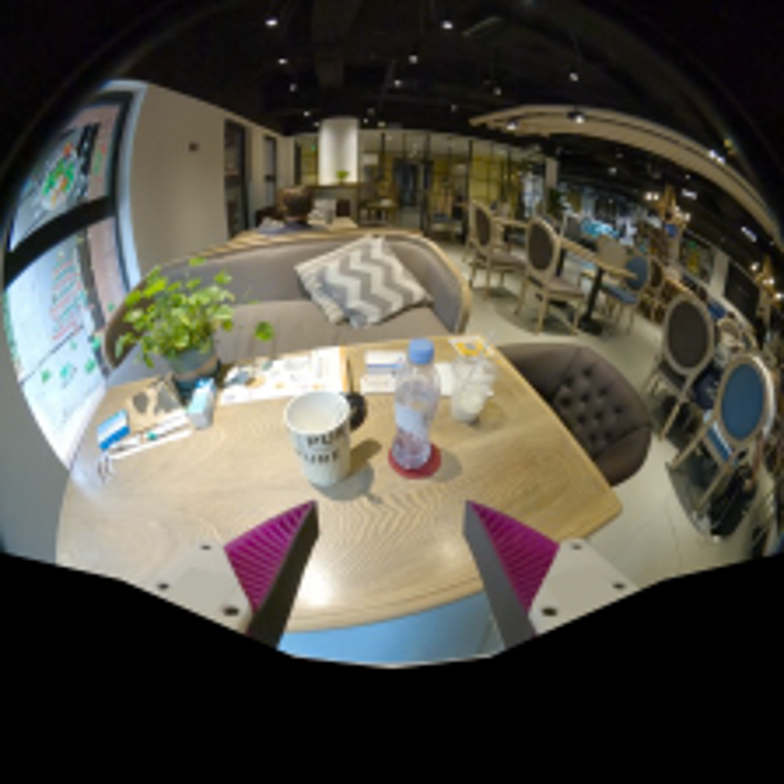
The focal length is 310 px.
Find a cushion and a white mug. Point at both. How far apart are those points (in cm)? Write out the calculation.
Cushion: at (372, 285), depth ~ 132.9 cm
White mug: at (316, 418), depth ~ 44.6 cm
Gap across the image ~ 51.8 cm
Depth gap = 132.9 - 44.6 = 88.3 cm
Straight-line distance = sqrt(gap across the image**2 + depth gap**2) = sqrt(51.8**2 + 88.3**2) = 102.4 cm
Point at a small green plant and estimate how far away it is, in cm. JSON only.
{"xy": [166, 320], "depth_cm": 50.0}
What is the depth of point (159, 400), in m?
0.552
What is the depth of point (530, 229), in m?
2.101
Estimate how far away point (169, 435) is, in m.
0.506
